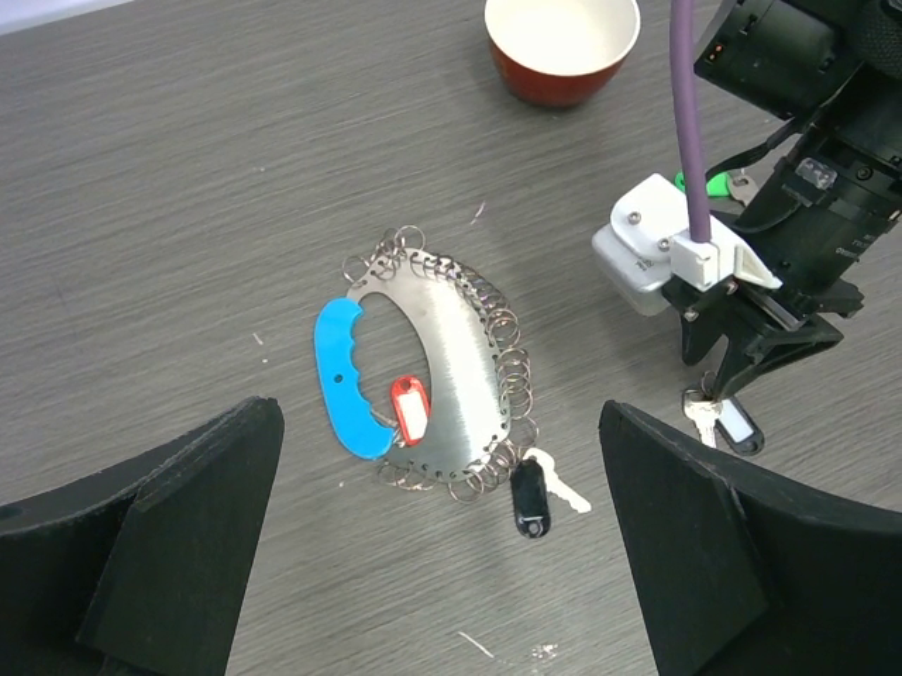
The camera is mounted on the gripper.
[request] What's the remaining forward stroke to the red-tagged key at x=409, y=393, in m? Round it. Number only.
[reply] 0.13
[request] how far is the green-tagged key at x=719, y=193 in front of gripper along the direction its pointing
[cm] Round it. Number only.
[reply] 27
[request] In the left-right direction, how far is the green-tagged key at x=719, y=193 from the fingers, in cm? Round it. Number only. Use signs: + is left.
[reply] -21
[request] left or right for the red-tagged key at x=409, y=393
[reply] left
